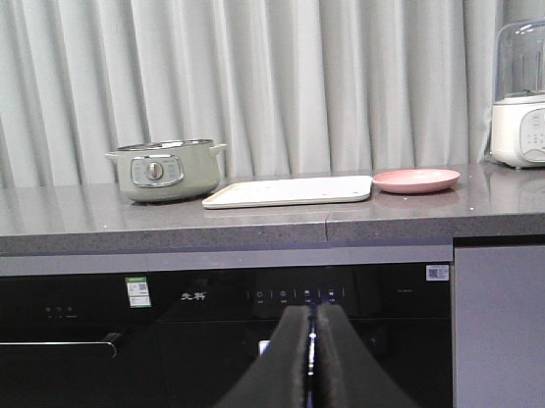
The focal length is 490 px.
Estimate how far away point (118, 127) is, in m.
1.589
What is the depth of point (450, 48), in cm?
138.0
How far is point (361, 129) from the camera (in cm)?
146.8
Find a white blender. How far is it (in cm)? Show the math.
Location: (539, 93)
Edge pixels: (536, 20), (536, 166)
Span in the image = 166 − 20 = 146 px
True span ≈ 36.5 cm
Distance = focal length × true span ÷ span in the image = 490 × 36.5 ÷ 146 = 122.5 cm
